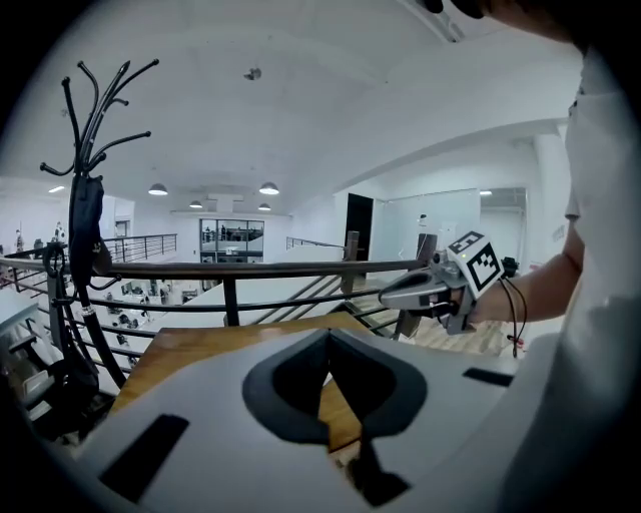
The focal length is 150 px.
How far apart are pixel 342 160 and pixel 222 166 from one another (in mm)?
3686

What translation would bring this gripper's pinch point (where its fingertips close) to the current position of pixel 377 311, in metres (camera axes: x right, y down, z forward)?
(0.437, 0.397, 1.046)

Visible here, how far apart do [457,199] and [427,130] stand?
213.4 centimetres

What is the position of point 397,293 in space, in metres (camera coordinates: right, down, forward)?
(0.116, 0.057, 0.217)

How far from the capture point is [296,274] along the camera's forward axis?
0.79m

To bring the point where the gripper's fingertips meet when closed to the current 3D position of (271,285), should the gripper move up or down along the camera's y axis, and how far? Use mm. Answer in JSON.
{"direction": "down", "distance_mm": 365}

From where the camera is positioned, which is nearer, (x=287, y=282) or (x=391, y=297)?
(x=391, y=297)

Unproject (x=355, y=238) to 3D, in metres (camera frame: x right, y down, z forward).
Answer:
(0.565, -0.301, 2.587)

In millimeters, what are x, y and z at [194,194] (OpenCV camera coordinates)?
(-5015, -2411, 4638)

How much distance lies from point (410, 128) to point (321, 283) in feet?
8.24

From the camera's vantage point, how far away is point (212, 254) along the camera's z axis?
18.770ft

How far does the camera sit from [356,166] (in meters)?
2.23

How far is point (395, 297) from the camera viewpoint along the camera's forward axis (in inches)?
8.30

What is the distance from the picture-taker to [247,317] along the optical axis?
202.4cm

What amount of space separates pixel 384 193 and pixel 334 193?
5.468 ft

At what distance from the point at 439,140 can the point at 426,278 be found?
5.400ft

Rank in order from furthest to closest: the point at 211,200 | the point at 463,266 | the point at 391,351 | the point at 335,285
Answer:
the point at 211,200, the point at 335,285, the point at 463,266, the point at 391,351

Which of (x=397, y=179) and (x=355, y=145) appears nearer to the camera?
(x=355, y=145)

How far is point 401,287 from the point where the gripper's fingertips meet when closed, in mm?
197

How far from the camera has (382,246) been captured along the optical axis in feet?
13.99

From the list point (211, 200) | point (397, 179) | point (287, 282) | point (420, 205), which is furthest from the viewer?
point (211, 200)

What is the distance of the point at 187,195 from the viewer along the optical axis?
14.859 feet

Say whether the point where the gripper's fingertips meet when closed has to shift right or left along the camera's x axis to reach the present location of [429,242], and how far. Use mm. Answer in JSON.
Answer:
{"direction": "right", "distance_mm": 1044}

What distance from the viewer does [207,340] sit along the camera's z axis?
490 mm

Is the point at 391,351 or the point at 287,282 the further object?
the point at 287,282

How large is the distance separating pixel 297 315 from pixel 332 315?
1685 millimetres

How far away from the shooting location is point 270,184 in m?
3.54
